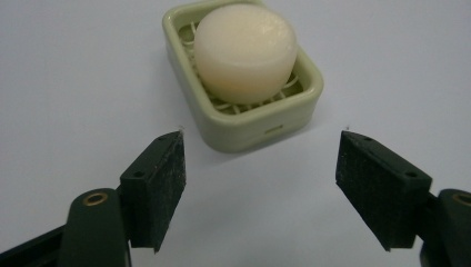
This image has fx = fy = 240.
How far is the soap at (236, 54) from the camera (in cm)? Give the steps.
Real size ≈ 6.5 cm
Edge pixels: (192, 54), (296, 54)
Apparent size = 296 - 192 = 104 px
Depth = focal length · real size / apparent size = 240 · 6.5 / 104 = 15.0 cm
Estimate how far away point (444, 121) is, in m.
0.185
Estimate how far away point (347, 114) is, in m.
0.185
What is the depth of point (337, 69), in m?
0.209
